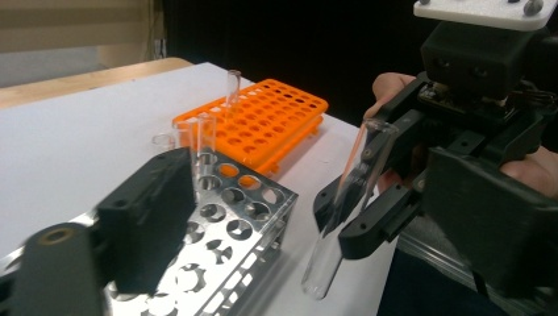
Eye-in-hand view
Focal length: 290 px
Relative to the camera, the metal rack at 230,217 sits at a depth of 20.7 cm.
Relative to the camera, point 390,54 sits at a depth of 97.4 cm.
The range from the camera to point 261,24 is 123.5 cm.
In this photo, of point 456,65 and point 305,232, the more distant one is point 305,232.
Seen from the camera, point 350,63 lies at a depth of 106.4 cm.
Looking through the camera, point 311,210 is about 34.0 cm away.
